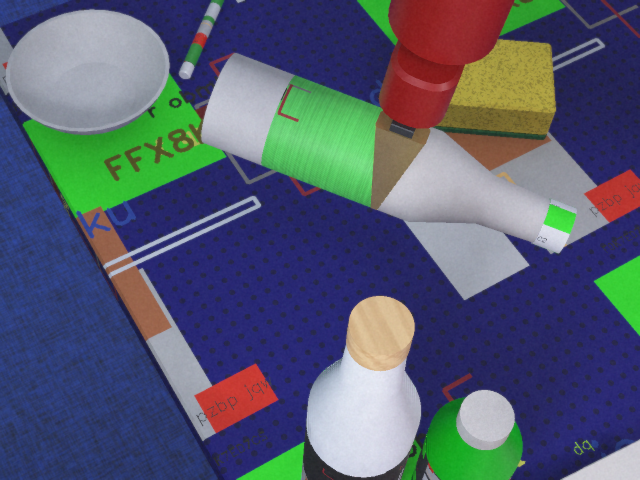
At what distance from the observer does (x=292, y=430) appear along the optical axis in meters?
0.68

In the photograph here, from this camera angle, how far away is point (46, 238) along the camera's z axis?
5.504 feet

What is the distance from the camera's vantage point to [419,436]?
0.68 metres

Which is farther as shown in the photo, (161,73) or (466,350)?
(161,73)

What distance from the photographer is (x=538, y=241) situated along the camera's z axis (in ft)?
2.06

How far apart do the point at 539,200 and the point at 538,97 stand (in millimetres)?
196

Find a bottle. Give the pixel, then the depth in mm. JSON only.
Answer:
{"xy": [365, 400], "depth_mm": 498}

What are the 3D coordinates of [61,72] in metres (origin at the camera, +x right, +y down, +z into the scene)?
(-0.209, -0.135, 0.830)

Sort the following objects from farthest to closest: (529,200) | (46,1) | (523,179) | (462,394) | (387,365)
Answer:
(46,1), (523,179), (462,394), (529,200), (387,365)

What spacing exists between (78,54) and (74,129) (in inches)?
4.01

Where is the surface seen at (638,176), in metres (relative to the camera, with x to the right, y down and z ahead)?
(0.250, -0.050, 0.807)

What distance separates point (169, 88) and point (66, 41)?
0.300 feet

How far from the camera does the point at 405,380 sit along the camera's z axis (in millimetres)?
515

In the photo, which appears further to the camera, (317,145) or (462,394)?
(462,394)

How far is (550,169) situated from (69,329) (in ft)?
3.24

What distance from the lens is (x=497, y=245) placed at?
766 mm

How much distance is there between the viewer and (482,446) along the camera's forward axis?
0.56m

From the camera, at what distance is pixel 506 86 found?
0.80 meters
